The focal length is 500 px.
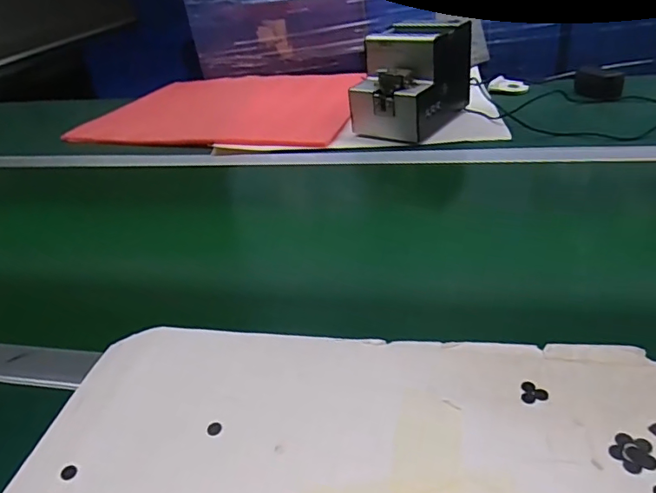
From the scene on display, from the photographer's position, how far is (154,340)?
450mm

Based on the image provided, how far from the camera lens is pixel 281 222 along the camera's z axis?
1.367 meters

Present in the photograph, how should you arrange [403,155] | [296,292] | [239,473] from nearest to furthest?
[239,473], [403,155], [296,292]

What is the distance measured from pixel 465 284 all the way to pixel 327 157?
599mm

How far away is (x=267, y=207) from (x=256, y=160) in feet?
1.689

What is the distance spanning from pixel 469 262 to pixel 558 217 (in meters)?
0.228

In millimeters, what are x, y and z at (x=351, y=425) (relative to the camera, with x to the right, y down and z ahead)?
(17, 129, 360)

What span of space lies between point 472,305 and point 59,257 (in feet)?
4.355

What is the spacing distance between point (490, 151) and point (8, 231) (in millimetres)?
1485

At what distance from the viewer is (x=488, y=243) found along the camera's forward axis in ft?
3.979

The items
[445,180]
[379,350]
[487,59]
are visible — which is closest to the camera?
[379,350]

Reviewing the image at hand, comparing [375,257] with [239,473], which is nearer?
[239,473]

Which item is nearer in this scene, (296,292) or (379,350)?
(379,350)

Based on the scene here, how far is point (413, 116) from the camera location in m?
0.752

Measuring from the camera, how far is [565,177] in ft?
3.765

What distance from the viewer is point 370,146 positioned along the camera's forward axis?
0.818 meters

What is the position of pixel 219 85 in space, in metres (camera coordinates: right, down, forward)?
(-0.255, -0.377, 1.173)

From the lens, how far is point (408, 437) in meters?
0.344

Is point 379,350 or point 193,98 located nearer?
point 379,350

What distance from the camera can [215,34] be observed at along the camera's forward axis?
115.3 centimetres

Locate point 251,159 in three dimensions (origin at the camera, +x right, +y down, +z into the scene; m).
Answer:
(-0.128, -0.145, 0.834)

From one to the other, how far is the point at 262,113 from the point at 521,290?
0.740m

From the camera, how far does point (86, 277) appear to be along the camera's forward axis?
5.699ft
